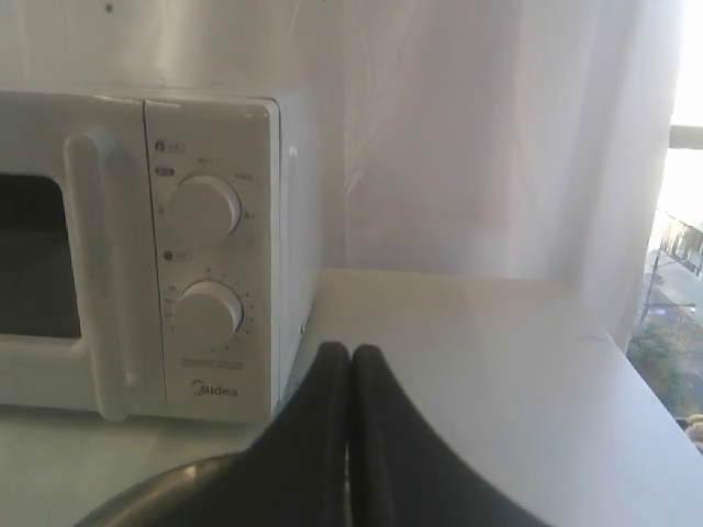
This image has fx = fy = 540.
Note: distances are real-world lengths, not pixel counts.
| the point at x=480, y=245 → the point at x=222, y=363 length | 0.484 meters |
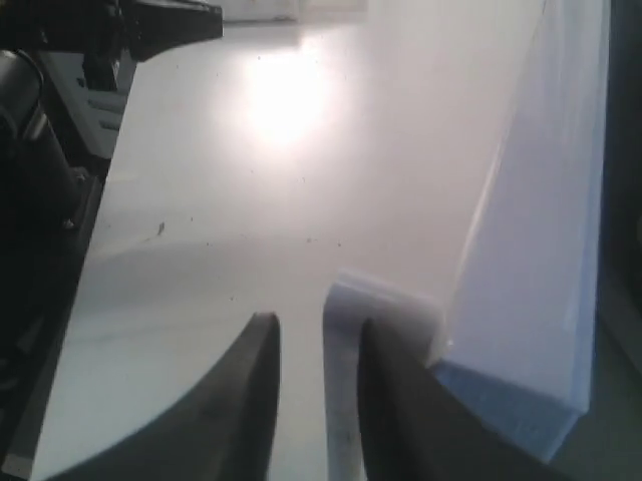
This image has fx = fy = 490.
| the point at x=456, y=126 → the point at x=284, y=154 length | 0.226 meters |
